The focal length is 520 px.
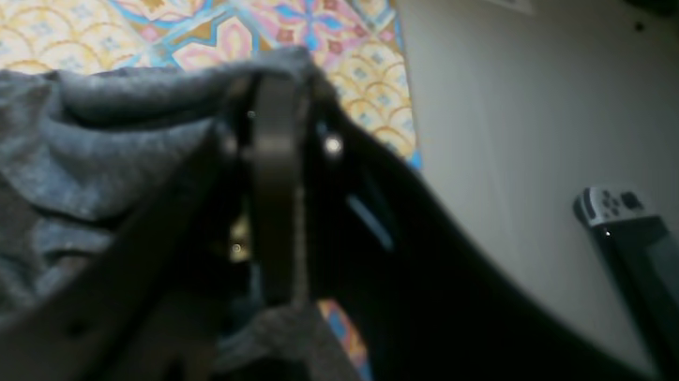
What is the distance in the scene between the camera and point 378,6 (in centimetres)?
43.1

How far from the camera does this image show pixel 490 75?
0.470 m

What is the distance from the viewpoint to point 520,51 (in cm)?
50.9

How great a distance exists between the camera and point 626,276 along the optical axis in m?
0.430

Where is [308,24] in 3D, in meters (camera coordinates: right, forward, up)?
(-0.024, 0.381, 0.126)

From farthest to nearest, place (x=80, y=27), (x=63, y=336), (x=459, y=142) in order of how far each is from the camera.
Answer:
(x=459, y=142) > (x=80, y=27) > (x=63, y=336)

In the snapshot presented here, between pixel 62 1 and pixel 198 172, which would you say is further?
pixel 62 1

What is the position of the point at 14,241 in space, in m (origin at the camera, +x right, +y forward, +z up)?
(-0.141, 0.212, -0.022)

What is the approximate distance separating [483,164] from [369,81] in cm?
11.3

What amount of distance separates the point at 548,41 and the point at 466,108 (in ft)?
0.561

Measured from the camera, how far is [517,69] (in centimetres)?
49.3

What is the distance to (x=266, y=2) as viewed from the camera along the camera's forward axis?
369mm

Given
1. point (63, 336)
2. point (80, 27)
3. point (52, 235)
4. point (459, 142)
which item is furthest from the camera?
point (459, 142)

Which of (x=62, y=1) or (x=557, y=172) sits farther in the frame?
(x=557, y=172)

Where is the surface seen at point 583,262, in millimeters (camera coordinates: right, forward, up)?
(191, 433, -56)

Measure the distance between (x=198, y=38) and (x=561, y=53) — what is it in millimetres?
389

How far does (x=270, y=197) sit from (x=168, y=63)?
252 millimetres

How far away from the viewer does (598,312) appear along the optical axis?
1.372ft

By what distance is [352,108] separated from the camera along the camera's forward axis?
0.373m

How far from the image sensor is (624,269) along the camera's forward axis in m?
0.431

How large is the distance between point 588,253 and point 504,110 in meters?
0.134

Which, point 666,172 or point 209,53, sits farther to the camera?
point 666,172
